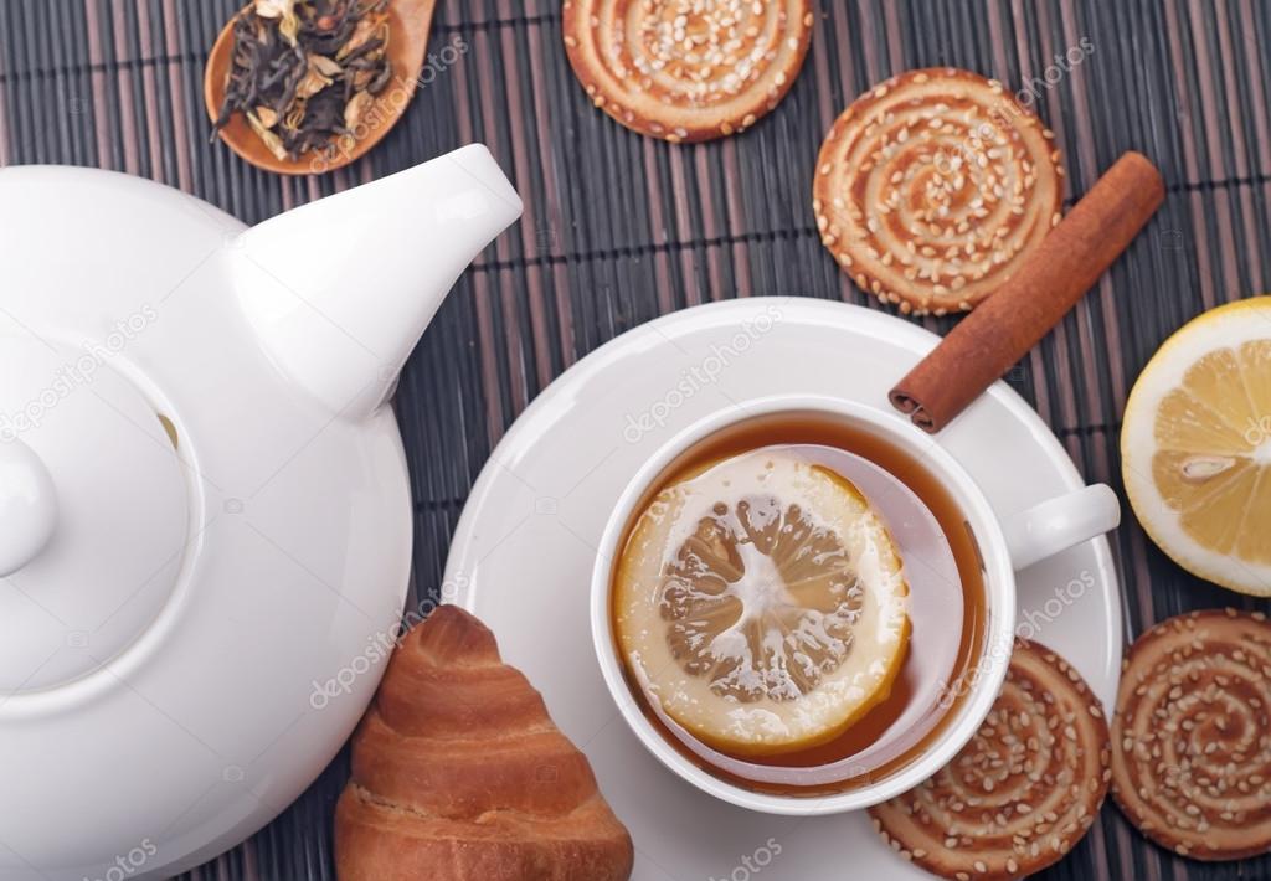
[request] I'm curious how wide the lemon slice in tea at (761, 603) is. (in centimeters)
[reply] I'd estimate 6.2 cm.
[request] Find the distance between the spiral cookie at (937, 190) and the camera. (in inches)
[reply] It's about 17.4 in away.
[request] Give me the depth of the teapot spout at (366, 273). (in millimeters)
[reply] It's about 343 mm away.
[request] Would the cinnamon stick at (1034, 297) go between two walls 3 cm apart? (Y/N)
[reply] Y.
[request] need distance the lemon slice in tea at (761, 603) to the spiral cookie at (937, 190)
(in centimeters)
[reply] The distance is about 11.2 cm.
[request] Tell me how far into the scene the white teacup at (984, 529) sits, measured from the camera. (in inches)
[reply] That's 14.9 in.
